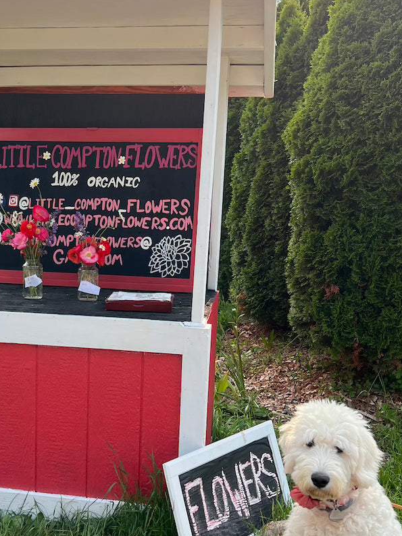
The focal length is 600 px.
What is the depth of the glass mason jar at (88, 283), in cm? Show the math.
Opposite edges: (88, 266), (89, 301)
True span ~ 18.4 cm
Span in pixels = sqrt((89 - 88)**2 + (301 - 266)**2) = 35 px
Distance from the camera = focal length * true span / span in pixels = 600 * 18.4 / 35 = 315.4 cm
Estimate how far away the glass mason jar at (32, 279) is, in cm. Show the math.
Opposite edges: (32, 260), (32, 299)
True span ~ 20.6 cm
Span in pixels = 299 - 260 = 39 px
Distance from the camera = focal length * true span / span in pixels = 600 * 20.6 / 39 = 316.9 cm
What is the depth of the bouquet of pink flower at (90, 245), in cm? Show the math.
Opposite edges: (79, 210), (79, 264)
True span ~ 28.8 cm
Span in pixels = 264 - 210 = 54 px
Distance from the camera = focal length * true span / span in pixels = 600 * 28.8 / 54 = 320.0 cm
